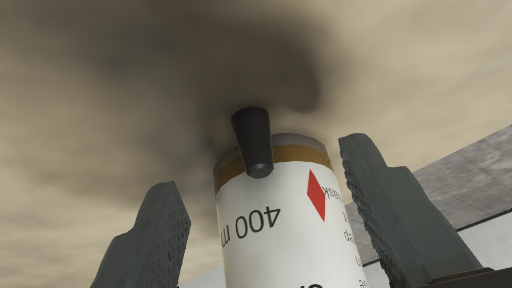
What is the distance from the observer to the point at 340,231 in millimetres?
185

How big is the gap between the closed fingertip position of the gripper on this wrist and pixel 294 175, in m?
0.043

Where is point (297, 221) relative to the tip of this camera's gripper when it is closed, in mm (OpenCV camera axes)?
(16, 20, 27)

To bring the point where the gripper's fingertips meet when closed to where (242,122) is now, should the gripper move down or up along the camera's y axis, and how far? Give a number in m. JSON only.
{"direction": "up", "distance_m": 0.023}

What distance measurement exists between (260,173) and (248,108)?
0.029 meters

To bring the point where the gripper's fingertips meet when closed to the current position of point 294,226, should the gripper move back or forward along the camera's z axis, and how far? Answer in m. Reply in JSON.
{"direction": "forward", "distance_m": 0.026}

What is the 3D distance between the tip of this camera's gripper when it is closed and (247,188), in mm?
41

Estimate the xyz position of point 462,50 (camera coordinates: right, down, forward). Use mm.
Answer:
(87, -40, 175)

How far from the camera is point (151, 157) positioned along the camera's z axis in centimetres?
20.5

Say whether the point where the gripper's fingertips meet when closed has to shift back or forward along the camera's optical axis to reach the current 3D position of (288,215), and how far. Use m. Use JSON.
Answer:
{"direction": "forward", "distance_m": 0.028}

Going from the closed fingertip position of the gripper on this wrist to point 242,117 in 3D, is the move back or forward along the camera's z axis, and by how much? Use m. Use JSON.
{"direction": "forward", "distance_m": 0.028}

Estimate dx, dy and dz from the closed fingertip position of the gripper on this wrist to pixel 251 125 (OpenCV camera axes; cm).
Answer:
(-0.4, -2.2, 2.5)

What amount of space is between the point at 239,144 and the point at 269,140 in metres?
0.013

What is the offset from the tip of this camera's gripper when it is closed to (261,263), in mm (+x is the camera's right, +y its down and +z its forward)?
(0, 36, 21)

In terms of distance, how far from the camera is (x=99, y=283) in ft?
0.347

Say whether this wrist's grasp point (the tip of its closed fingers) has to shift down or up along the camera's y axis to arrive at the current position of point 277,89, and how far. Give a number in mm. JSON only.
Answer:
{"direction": "up", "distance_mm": 37}

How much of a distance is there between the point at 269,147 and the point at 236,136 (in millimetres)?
16

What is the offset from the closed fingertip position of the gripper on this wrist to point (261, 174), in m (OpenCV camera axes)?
(0.000, -0.001, 0.023)

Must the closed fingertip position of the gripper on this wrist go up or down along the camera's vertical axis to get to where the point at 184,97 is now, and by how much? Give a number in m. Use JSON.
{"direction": "up", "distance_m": 0.033}

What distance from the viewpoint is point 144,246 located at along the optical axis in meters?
0.116
